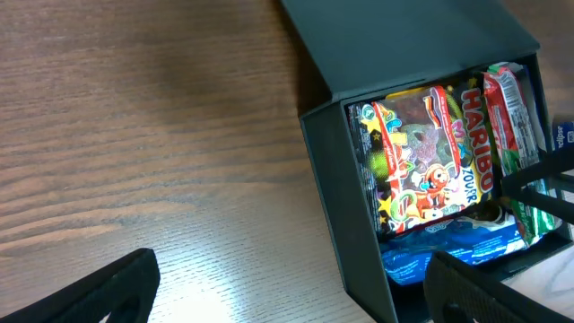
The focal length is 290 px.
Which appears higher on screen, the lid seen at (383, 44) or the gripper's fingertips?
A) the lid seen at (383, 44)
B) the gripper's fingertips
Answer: A) the lid seen at (383, 44)
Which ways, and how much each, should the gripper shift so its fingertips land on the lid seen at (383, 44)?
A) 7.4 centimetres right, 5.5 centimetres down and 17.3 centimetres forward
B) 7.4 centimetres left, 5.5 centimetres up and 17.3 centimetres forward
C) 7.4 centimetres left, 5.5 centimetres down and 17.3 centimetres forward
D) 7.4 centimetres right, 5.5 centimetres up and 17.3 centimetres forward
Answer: D) 7.4 centimetres right, 5.5 centimetres up and 17.3 centimetres forward
